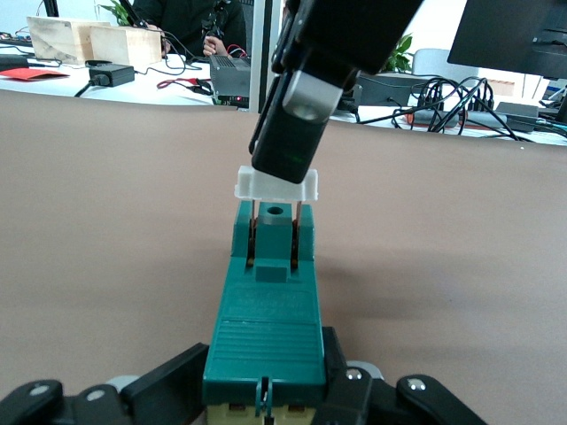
- Work out how far point (x=205, y=282) is from the camera's viewpoint. Reply in plain English.
- The depth is 19.9 centimetres.
- Depth estimate for point (x=257, y=71), please. Reply in plain English.
- I'd estimate 51.1 centimetres.
- Compare the depth of point (x=109, y=259) and point (x=148, y=405); which is closer to the camera? Reply in plain English.
- Point (x=148, y=405) is in front.
- does point (x=524, y=405) sit further than 30 centimetres away from the lens
Write 1 for yes and 0 for no.
- 0
- Depth to point (x=112, y=380), please. Reply in plain English.
- Its depth is about 13.9 centimetres.
- Tell me the distance between the camera and point (x=512, y=158). Reply in plain English.
- I'd say 49.4 centimetres.
